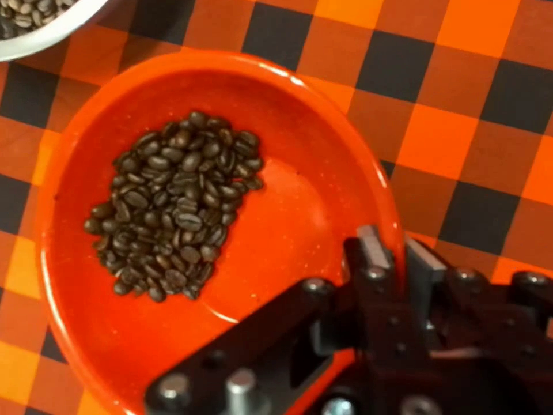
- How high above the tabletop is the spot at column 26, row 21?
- 1.9 centimeters
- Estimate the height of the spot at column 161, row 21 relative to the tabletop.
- 0.0 centimeters
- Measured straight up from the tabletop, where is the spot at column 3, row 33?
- 2.3 centimeters
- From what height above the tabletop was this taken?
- 28.2 centimeters
